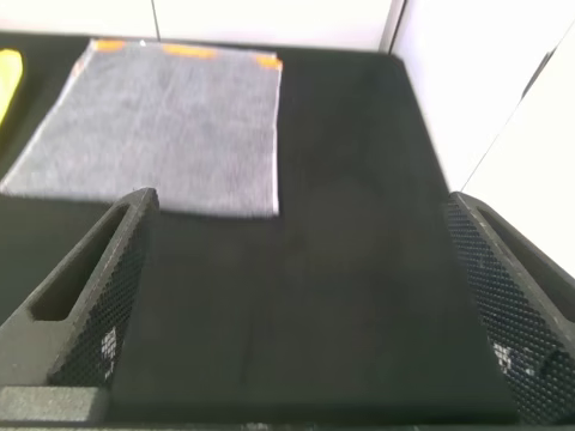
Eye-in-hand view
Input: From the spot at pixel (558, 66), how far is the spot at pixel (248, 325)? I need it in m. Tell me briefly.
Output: Roughly 0.358 m.
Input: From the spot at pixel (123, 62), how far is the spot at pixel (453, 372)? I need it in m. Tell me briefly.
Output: Roughly 0.620 m.
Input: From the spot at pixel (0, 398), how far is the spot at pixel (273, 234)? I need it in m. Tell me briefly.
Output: Roughly 0.387 m.
